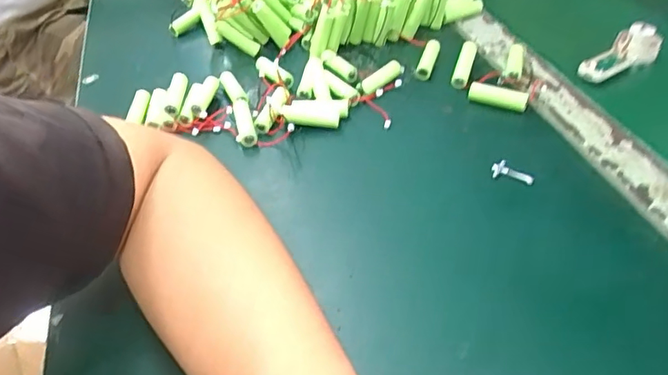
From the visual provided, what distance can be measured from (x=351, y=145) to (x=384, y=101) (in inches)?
2.49

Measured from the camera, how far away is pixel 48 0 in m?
0.889

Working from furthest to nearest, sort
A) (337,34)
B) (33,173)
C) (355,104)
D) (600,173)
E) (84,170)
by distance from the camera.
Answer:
(337,34) > (355,104) > (600,173) > (84,170) > (33,173)

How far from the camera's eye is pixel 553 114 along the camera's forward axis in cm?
45.0

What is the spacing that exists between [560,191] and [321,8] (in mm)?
293

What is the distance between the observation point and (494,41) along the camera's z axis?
54.9 cm

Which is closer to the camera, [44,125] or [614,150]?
[44,125]

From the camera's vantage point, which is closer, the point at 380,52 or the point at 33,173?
the point at 33,173

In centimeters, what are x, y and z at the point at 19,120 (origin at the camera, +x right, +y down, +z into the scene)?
(-14.7, -3.1, 24.3)

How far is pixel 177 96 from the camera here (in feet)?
1.623

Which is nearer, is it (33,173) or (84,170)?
(33,173)

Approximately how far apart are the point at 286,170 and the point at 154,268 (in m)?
0.172

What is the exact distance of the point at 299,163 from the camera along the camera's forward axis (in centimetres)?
42.8

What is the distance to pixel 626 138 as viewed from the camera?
16.46 inches

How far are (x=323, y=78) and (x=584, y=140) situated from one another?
0.232m

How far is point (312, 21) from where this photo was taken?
53.3cm

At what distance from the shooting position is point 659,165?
0.399m

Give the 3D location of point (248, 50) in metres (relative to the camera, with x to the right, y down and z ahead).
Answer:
(-0.089, -0.142, 0.537)

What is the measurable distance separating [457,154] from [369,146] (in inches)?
2.81

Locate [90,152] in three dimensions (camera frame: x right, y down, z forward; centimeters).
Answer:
(-12.5, -1.8, 26.8)

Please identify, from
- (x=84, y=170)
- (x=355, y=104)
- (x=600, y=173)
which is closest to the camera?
(x=84, y=170)

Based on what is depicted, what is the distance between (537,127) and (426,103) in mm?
97

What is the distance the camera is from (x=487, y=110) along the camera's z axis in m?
0.461
